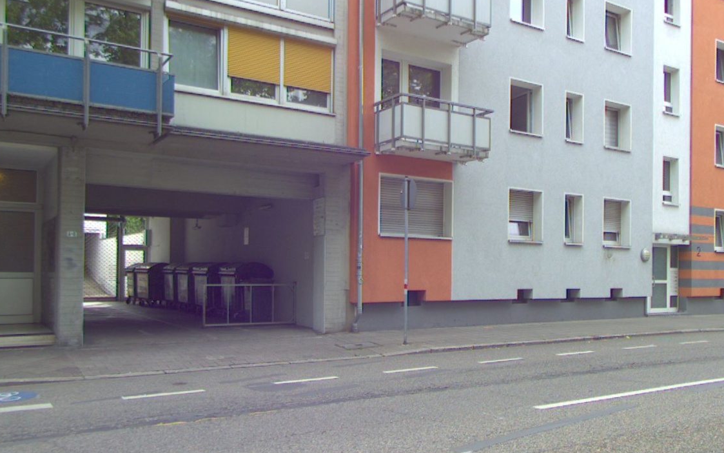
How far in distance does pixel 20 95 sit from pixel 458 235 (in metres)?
9.83

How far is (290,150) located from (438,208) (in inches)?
176

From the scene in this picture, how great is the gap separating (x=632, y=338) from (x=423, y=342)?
4.67 m

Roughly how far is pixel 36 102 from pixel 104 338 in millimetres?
4022

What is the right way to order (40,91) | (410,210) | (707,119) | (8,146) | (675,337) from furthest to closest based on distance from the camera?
(707,119)
(410,210)
(675,337)
(8,146)
(40,91)

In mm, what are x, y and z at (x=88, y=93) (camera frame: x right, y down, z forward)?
(-4281, -1987, 9940)

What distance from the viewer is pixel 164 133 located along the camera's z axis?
1129 centimetres

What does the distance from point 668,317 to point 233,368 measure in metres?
13.5

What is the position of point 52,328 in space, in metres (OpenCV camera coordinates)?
(-5.36, 1.69, 10.80)

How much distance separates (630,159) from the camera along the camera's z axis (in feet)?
63.5

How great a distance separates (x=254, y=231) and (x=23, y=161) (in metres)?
6.04

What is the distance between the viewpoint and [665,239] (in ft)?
68.8

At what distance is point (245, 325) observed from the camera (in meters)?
13.2

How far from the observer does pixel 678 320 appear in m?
17.2

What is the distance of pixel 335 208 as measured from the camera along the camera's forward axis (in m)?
14.0

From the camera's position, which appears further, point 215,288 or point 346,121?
point 215,288

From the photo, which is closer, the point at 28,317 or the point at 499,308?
the point at 28,317

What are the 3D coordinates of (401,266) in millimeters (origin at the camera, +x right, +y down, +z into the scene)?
(893, 867, 14419)

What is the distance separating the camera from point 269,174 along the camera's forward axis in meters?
13.7

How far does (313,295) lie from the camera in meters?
13.9

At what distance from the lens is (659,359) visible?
10146mm

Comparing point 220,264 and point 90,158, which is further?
point 220,264

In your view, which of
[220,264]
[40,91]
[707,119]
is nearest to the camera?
[40,91]
